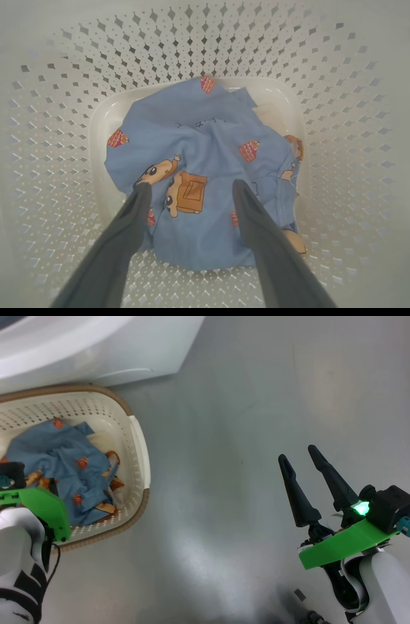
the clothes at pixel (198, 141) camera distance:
19 centimetres
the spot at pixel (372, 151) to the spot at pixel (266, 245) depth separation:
9 centimetres
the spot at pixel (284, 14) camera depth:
15 centimetres
